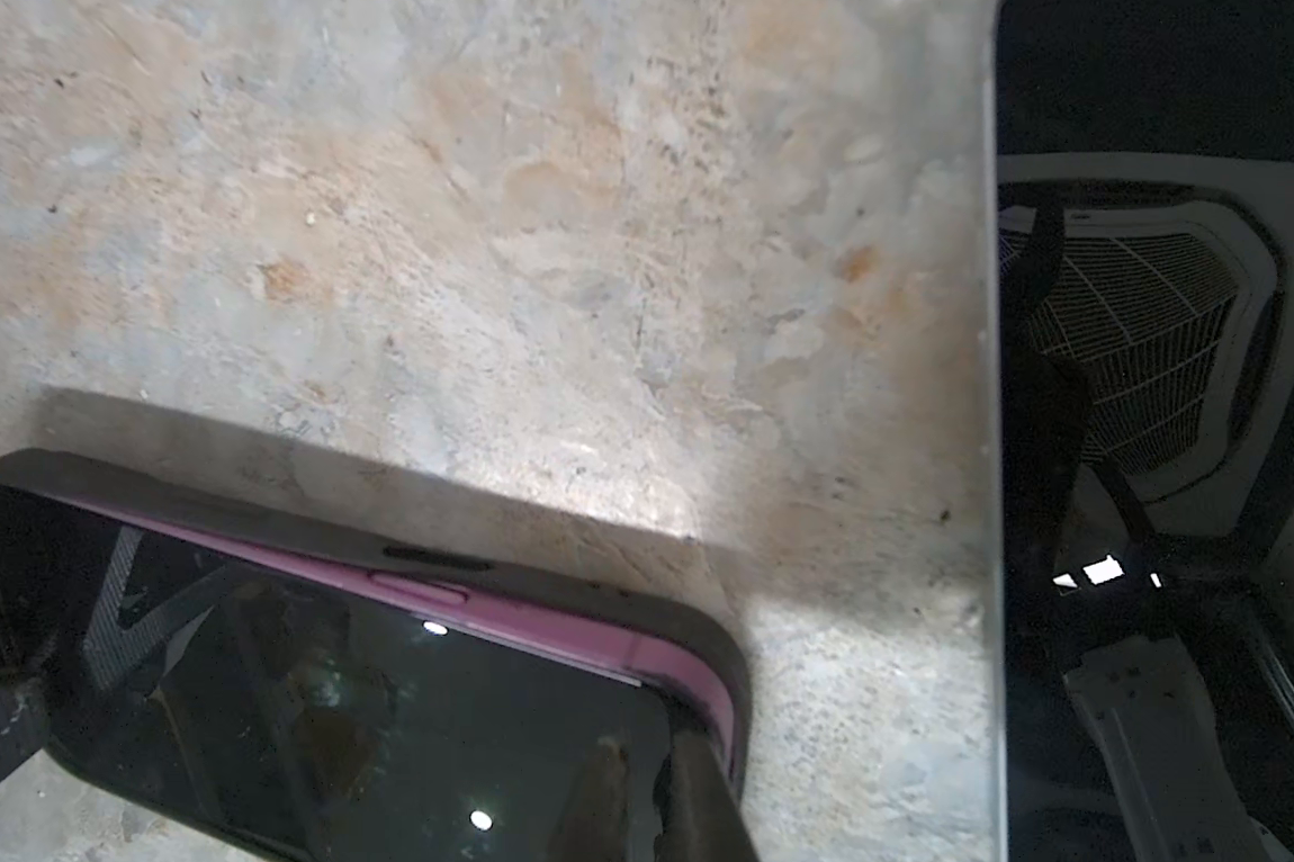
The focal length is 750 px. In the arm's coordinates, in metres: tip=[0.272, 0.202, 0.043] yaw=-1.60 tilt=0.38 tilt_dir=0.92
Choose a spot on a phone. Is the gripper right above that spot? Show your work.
Phone: at (353, 681)
Going straight down, the gripper lands at: (665, 692)
Gap right in the picture: about -0.056 m
Gap up in the picture: about -0.012 m
Picture right, in the arm's axes = (cos(yaw), sin(yaw)) = (cos(-1.60), sin(-1.60)) = (-0.029, -1.000)
Picture up, in the arm's axes = (-sin(yaw), cos(yaw)) = (1.000, -0.029)
Move = gap right * picture right + gap up * picture up = -0.056 * (-0.029, -1.000) + (-0.012) * (1.000, -0.029) = (-0.010, 0.056) m
New position = tip + move = (0.272, 0.202) + (-0.010, 0.056) = (0.262, 0.258) m
Distance to move = sqrt((-0.010)^2 + 0.056^2) = 0.057 m
Lined up (within 0.02 m)? 0.057 >= 0.02, so no
